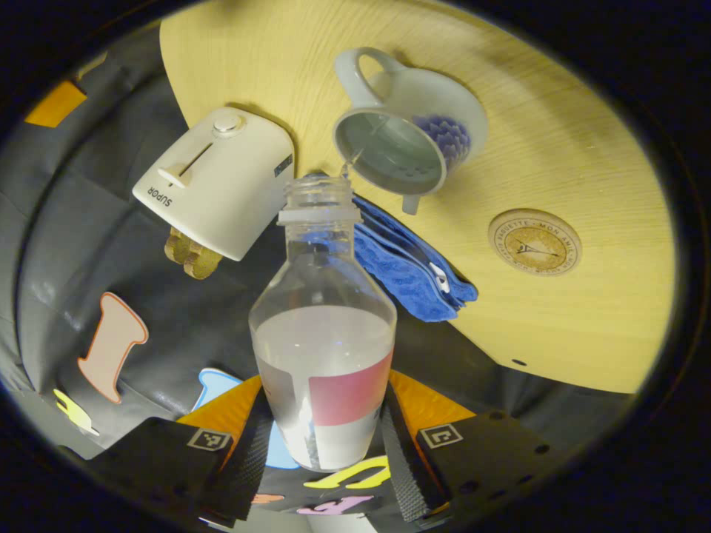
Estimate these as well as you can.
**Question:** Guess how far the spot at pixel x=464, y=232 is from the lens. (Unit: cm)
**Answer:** About 23.2 centimetres

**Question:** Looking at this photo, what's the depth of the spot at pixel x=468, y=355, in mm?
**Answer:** About 639 millimetres

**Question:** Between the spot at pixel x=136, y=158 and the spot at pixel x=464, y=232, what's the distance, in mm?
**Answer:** About 531 millimetres

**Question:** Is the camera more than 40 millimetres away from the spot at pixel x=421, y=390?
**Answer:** Yep

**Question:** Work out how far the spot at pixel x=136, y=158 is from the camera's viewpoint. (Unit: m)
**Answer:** About 0.242 metres

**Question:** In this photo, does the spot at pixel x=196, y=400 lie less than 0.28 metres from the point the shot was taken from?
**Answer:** Nope

